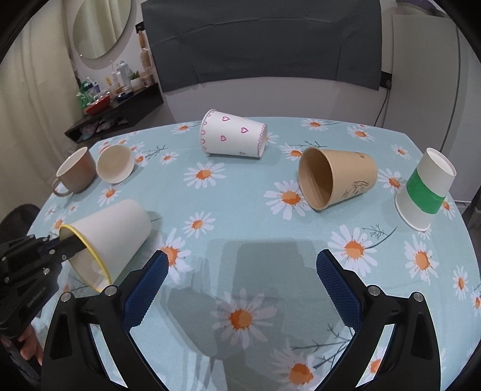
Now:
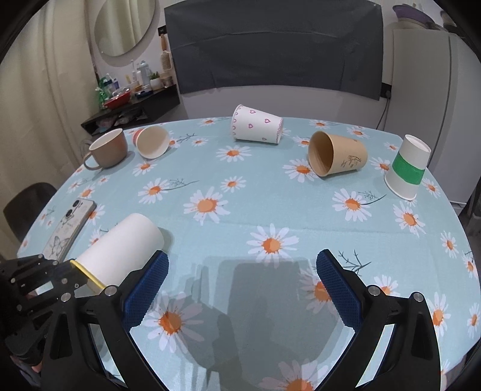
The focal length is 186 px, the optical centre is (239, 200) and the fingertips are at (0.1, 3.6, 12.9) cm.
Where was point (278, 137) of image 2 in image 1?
[260, 149]
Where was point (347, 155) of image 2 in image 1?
[351, 181]
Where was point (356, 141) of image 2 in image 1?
[362, 157]
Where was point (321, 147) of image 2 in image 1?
[317, 166]
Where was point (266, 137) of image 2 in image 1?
[245, 151]
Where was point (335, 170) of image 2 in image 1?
[334, 202]
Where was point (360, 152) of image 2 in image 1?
[368, 172]
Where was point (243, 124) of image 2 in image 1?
[214, 137]
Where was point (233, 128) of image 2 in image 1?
[203, 141]
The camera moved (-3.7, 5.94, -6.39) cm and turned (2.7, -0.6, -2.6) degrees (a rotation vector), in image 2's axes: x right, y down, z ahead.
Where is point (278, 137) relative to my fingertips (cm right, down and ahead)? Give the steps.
Same point in image 1: (260, 149)
Lens distortion: too large to triangulate
Depth by eye ≈ 33.1 cm
Right of the camera ≈ 7.3 cm
Down from the camera ≈ -11.9 cm
Offset = (right, down, depth) − fingertips = (7.3, -11.9, 33.1) − (0.1, 3.6, 12.9) = (7.2, -15.5, 20.2) cm
Would the fingertips close on that exact spot? no
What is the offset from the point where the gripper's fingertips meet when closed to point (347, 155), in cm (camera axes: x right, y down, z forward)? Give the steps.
Same point in image 1: (351, 181)
Lens distortion: too large to triangulate
Depth by eye ≈ 23.1 cm
Right of the camera ≈ 15.6 cm
Down from the camera ≈ -6.5 cm
Offset = (right, down, depth) − fingertips = (15.6, -6.5, 23.1) − (0.1, 3.6, 12.9) = (15.5, -10.1, 10.2) cm
Would the fingertips close on that exact spot? no
